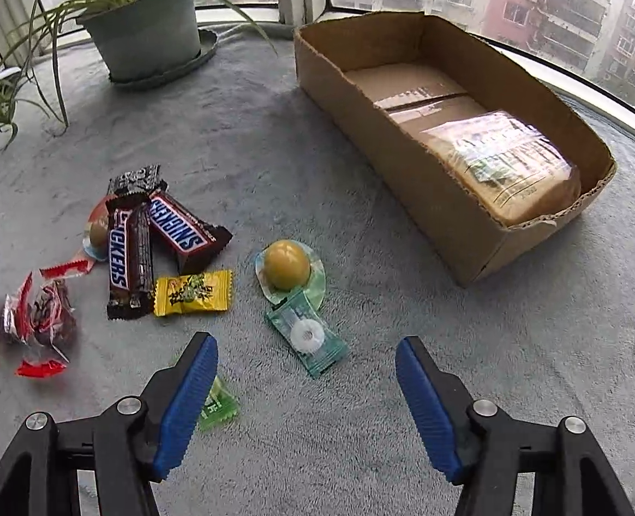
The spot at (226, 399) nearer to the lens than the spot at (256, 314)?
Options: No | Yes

Yes

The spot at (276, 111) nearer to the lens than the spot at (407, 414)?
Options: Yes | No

No

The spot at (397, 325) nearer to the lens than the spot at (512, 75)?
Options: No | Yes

Yes

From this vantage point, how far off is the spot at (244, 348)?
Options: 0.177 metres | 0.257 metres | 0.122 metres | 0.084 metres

0.177 metres

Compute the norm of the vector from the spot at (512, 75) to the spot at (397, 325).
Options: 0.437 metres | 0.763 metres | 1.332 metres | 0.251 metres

0.251 metres

